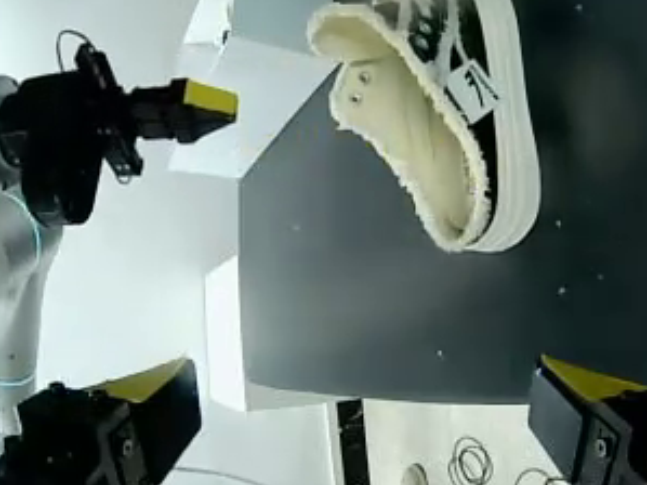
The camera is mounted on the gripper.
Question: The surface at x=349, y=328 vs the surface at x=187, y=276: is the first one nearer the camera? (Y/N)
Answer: Y

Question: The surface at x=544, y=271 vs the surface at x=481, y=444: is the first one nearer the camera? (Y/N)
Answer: Y

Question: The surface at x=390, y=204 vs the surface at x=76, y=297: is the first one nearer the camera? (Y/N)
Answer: Y

